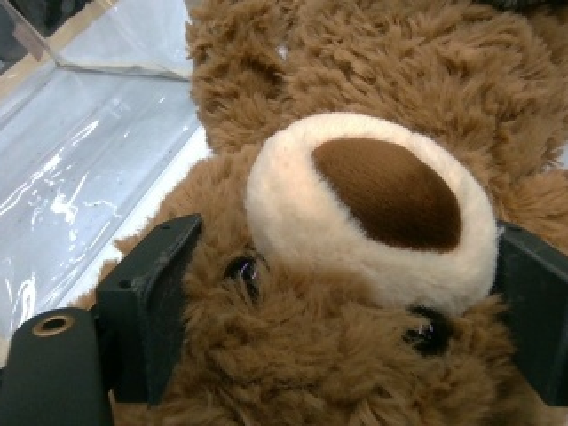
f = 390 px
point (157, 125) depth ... 30.6 centimetres
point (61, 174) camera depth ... 29.0 centimetres
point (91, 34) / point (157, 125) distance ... 18.7 centimetres
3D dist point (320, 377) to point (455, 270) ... 3.3 centimetres
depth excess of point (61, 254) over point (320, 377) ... 17.3 centimetres
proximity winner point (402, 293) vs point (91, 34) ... Point (402, 293)
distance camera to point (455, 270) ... 7.3 centimetres
